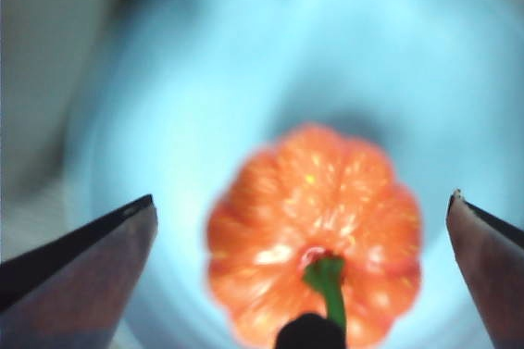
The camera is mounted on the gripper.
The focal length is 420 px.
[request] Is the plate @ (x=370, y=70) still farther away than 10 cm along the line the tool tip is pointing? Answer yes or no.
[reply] no
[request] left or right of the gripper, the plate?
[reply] Easy: right.
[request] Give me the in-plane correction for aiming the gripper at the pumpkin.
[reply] Go 0.3 cm to the right and 0.8 cm down.
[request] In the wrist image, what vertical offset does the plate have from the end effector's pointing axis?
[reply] Moving 2.8 cm up aligns it.
